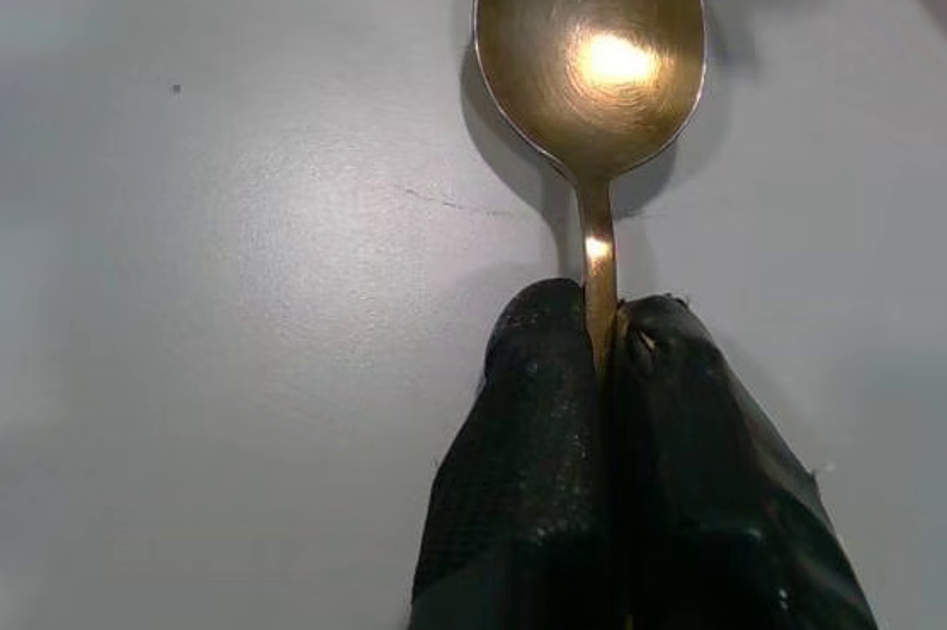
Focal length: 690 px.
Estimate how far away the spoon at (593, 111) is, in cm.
11.6
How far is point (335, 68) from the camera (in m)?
0.117
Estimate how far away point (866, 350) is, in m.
0.119
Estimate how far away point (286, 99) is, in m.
0.113
